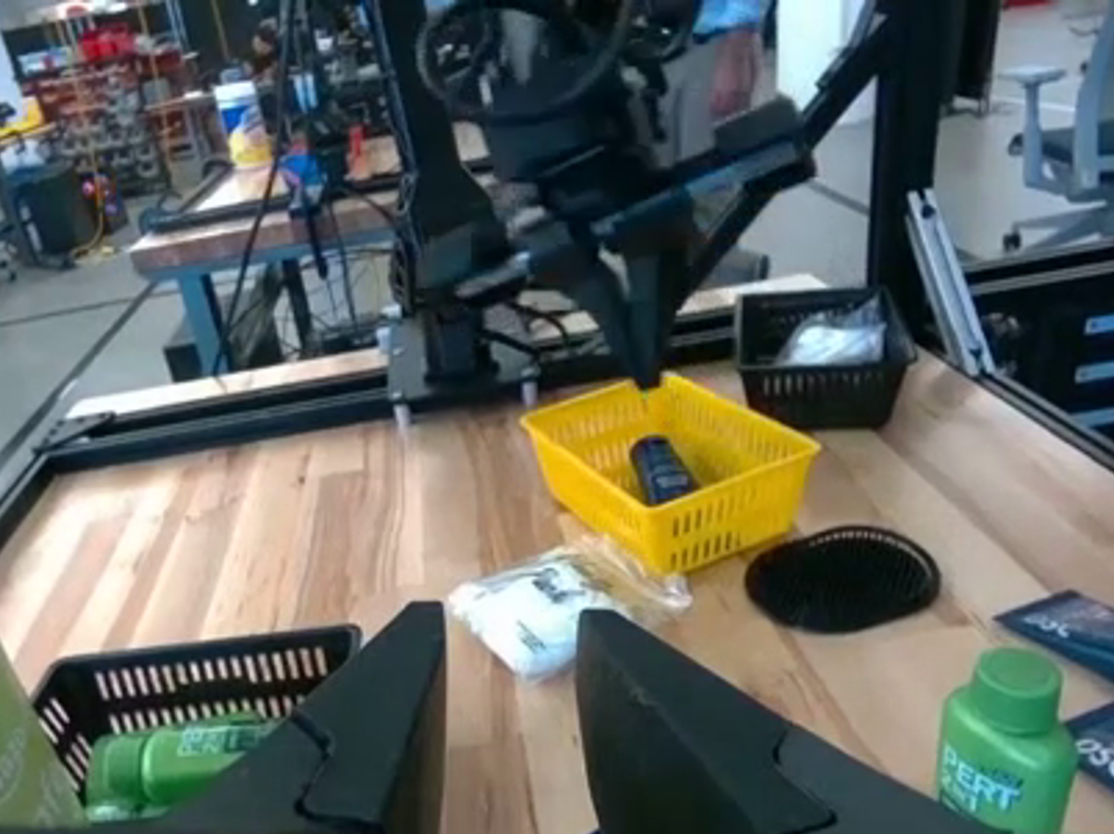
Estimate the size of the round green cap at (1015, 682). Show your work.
Actual size: about 2.5 cm
Endpoints: (1015, 649), (1015, 732)
Size in the image = 732 - 649 = 83 px
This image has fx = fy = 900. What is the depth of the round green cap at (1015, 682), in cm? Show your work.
Distance from the camera = focal length * actual size / size in the image = 900 * 2.5 / 83 = 27.1 cm
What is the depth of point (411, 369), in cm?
79.4
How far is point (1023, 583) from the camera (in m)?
0.443
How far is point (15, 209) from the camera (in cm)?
464.3
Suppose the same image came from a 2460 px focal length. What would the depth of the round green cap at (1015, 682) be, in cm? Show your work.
Distance from the camera = focal length * actual size / size in the image = 2460 * 2.5 / 83 = 74.1 cm
